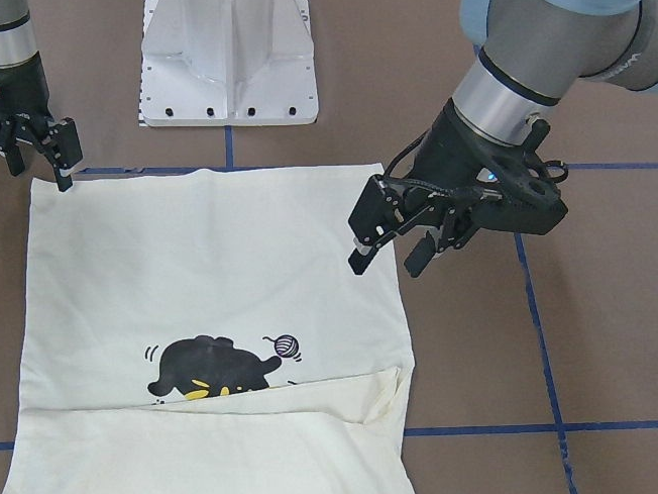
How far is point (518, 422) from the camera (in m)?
0.854
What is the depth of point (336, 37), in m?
1.116
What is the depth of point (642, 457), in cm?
84.8
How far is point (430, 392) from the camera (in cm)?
87.4
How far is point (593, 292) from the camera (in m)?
0.942
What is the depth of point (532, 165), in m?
0.563
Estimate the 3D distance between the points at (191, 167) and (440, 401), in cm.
47.9
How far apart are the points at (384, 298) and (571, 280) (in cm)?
26.3
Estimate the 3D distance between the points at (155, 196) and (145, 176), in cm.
3.6
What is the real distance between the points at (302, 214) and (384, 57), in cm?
34.2
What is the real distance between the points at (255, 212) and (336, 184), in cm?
12.7
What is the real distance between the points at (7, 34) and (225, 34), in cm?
29.8
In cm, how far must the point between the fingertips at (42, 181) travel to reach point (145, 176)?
13.9
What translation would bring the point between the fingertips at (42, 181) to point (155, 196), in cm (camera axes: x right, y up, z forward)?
15.3, -1.8, 1.1
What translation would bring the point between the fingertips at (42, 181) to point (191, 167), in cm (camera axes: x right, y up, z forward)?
19.8, 3.0, 4.1
